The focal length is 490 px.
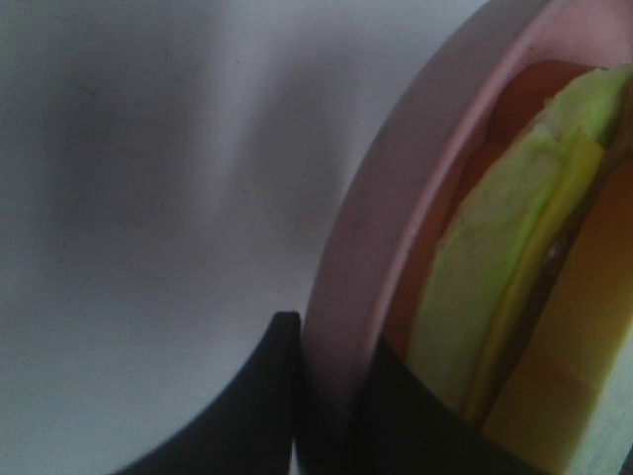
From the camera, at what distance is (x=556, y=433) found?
0.111 m

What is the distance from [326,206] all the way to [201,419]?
0.574 feet

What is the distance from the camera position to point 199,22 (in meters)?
0.189

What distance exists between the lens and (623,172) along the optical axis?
120 mm

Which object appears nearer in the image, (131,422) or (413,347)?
(413,347)

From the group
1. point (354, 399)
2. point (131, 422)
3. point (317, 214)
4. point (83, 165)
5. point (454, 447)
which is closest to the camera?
point (454, 447)

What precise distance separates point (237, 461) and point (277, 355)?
0.103 feet

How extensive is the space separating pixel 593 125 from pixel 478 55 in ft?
0.181

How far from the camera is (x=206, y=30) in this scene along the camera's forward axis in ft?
0.627

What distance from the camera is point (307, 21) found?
21.9 cm

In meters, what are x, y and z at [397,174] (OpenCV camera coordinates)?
(0.014, -0.007, 0.084)

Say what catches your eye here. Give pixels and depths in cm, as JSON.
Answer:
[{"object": "pink plate", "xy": [361, 208], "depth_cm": 8.9}, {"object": "sandwich", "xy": [514, 278], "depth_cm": 11.9}]

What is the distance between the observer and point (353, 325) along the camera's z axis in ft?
0.275

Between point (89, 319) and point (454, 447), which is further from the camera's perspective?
point (89, 319)

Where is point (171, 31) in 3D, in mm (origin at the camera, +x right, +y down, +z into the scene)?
(-53, -69, 183)

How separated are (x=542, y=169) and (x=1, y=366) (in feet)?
0.579

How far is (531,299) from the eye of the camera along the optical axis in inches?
4.79

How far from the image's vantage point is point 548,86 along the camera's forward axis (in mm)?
119
